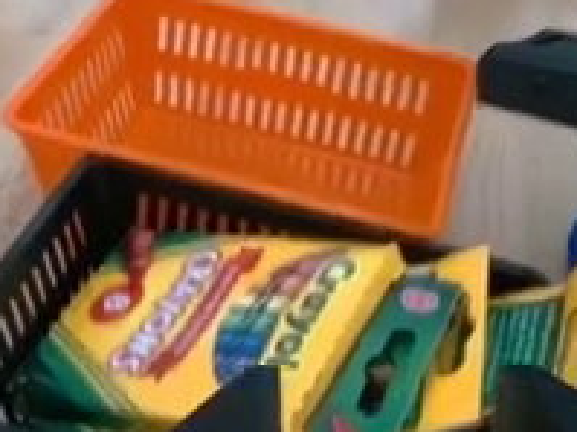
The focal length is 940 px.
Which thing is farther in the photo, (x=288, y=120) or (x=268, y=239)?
(x=288, y=120)

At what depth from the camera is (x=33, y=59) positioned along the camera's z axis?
0.447 metres

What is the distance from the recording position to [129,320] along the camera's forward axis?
0.273 metres

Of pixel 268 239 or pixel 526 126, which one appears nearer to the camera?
pixel 268 239

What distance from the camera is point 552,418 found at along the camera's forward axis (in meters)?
0.088

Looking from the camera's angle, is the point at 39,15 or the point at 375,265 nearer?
the point at 375,265

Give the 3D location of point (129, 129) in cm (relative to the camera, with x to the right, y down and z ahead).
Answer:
(-6.8, -3.7, 40.2)

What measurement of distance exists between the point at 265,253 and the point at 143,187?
0.055 metres

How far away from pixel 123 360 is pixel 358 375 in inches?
2.62

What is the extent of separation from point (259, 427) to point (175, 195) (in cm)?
22.5

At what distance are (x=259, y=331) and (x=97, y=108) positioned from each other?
6.25 inches

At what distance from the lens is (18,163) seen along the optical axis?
0.387 metres

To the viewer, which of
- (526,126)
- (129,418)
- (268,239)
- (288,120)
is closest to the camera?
(129,418)

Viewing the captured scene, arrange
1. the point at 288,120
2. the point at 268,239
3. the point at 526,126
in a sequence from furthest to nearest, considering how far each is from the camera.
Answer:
the point at 526,126 > the point at 288,120 > the point at 268,239

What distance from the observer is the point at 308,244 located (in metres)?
0.275

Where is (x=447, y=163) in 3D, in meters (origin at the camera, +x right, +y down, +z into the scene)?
(0.055, -0.018, 0.323)

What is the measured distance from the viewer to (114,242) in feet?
1.050

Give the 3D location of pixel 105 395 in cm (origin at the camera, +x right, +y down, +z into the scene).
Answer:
(-4.9, 4.9, 25.2)

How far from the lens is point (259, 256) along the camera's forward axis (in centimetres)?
27.8

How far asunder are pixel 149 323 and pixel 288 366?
0.170 feet

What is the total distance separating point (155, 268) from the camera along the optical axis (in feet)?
0.953

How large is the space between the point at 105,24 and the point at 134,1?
0.022m

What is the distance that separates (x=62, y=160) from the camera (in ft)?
1.046
